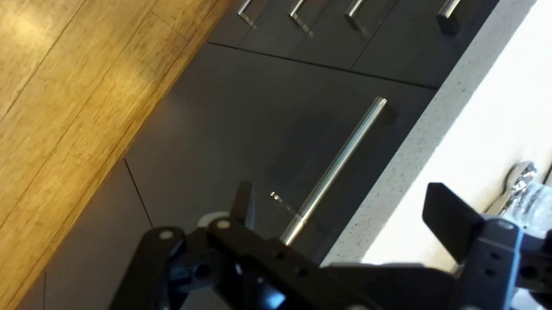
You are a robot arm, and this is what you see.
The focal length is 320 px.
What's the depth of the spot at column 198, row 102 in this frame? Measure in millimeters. 764 mm.
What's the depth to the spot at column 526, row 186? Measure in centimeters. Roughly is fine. 31 cm.
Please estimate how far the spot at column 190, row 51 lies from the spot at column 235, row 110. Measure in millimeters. 509 mm.
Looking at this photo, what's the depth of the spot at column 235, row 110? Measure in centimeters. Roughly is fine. 63 cm.
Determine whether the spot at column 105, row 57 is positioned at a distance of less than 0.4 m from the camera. No.
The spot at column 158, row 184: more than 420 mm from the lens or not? Yes.
